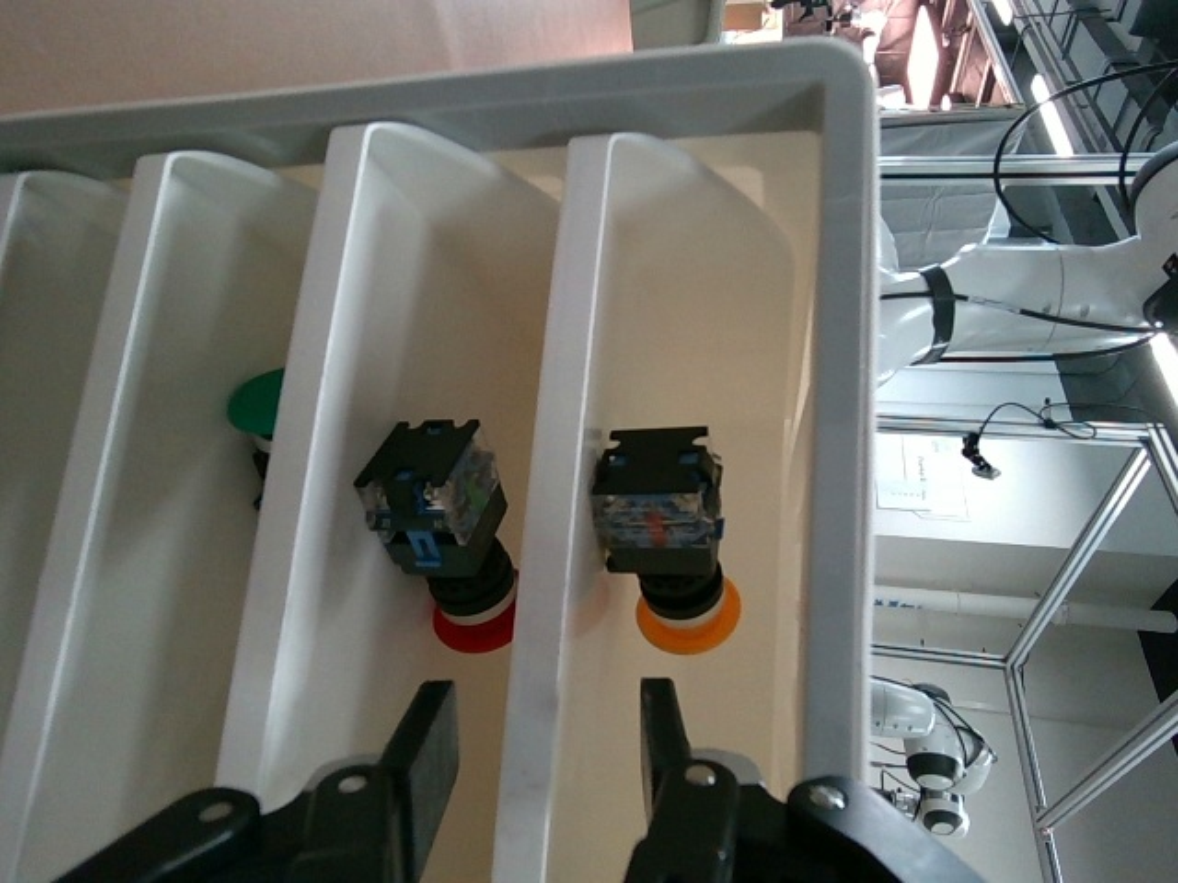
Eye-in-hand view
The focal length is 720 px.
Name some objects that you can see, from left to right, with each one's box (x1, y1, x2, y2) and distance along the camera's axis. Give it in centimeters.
1. white divided plastic bin: [0, 153, 315, 881], 20.5 cm
2. white divided plastic bin: [0, 173, 125, 738], 24.0 cm
3. white divided plastic bin: [219, 123, 558, 883], 23.3 cm
4. green push button switch: [226, 368, 285, 440], 24.5 cm

